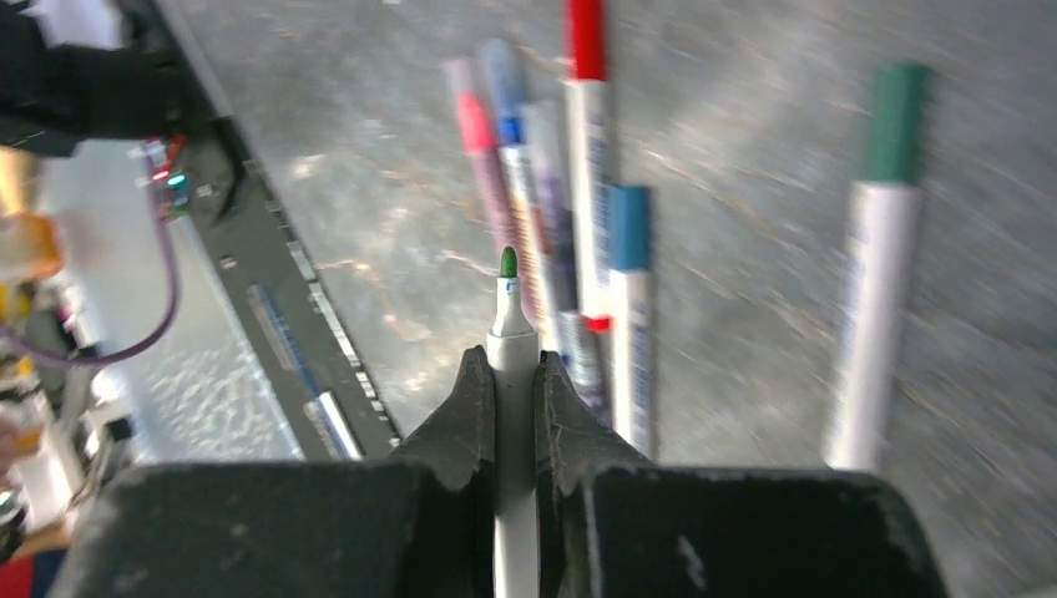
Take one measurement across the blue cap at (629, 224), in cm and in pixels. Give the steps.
Physical span ≈ 2.9 cm
Edges: (629, 185), (631, 269)
Apparent span = √((631 - 629)² + (269 - 185)²) = 84 px
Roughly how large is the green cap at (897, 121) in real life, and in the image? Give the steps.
Physical span ≈ 3.1 cm
Edges: (891, 181), (904, 63)
Apparent span = √((904 - 891)² + (181 - 63)²) = 119 px
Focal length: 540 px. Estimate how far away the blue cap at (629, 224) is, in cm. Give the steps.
Depth = focal length · physical span / apparent span = 540 · 2.9 / 84 = 18.6 cm
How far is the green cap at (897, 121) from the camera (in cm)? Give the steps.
Depth = focal length · physical span / apparent span = 540 · 3.1 / 119 = 14.1 cm
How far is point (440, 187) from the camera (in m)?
0.26
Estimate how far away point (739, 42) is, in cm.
16.6
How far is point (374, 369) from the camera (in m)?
0.32
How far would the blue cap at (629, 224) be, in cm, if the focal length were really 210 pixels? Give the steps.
Depth = focal length · physical span / apparent span = 210 · 2.9 / 84 = 7.2 cm
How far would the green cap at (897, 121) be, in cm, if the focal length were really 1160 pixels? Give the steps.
Depth = focal length · physical span / apparent span = 1160 · 3.1 / 119 = 30.2 cm
